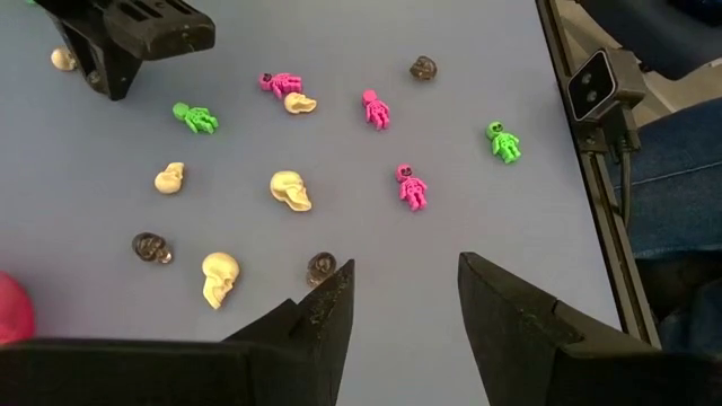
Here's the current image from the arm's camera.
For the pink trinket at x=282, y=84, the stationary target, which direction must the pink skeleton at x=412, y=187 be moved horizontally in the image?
Left
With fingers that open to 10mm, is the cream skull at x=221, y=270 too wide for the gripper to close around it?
Yes
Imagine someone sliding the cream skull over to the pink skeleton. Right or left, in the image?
Right
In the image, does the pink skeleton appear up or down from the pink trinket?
Down
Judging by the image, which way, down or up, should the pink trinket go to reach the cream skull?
Down
